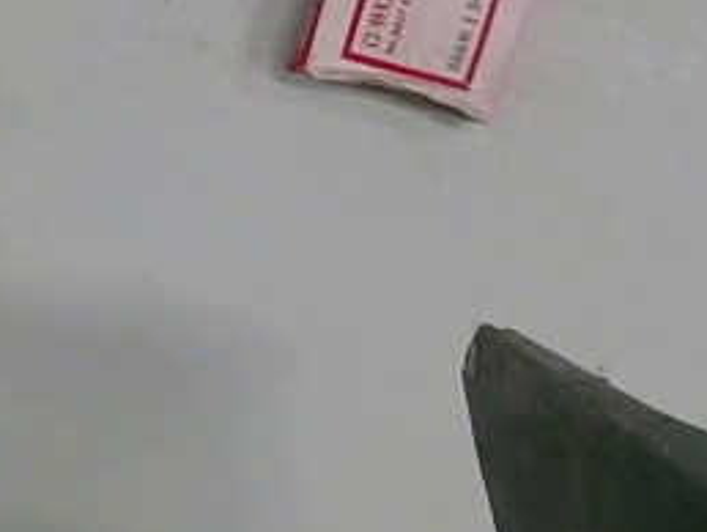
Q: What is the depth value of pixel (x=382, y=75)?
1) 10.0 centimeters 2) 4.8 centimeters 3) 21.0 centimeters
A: 3) 21.0 centimeters
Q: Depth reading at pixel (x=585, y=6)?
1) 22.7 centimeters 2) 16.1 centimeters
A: 1) 22.7 centimeters
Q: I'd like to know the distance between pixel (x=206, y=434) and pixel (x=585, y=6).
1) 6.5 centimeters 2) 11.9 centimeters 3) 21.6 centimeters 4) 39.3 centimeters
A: 2) 11.9 centimeters
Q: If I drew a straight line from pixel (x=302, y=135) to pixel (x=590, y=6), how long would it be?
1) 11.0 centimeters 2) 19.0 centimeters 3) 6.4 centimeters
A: 3) 6.4 centimeters
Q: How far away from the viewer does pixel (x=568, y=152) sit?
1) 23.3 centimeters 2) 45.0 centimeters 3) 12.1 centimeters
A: 1) 23.3 centimeters
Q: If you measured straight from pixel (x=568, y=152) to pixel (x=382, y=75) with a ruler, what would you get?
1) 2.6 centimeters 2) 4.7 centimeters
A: 2) 4.7 centimeters
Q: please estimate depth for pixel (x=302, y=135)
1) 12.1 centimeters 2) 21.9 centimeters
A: 2) 21.9 centimeters
